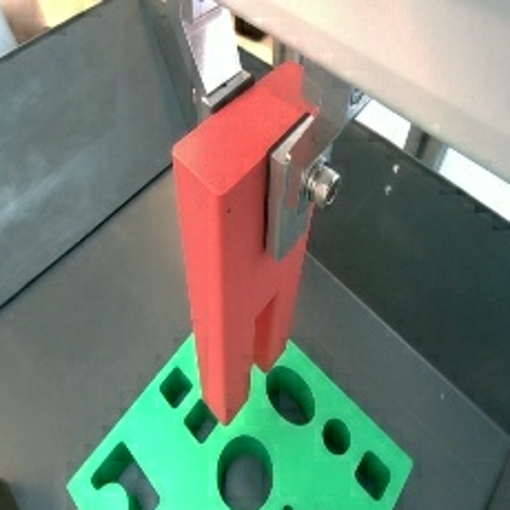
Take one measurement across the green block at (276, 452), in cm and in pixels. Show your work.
Real size ≈ 29.6 cm
Opposite edges: (94, 452), (404, 452)
Size in pixels = 404 - 94 = 310 px
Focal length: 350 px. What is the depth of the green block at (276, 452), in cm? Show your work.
Depth = focal length · real size / size in pixels = 350 · 29.6 / 310 = 33.4 cm
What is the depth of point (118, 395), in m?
0.410
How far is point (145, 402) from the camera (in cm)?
35.4
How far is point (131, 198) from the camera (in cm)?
55.3
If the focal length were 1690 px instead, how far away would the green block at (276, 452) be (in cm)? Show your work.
Depth = focal length · real size / size in pixels = 1690 · 29.6 / 310 = 161.4 cm
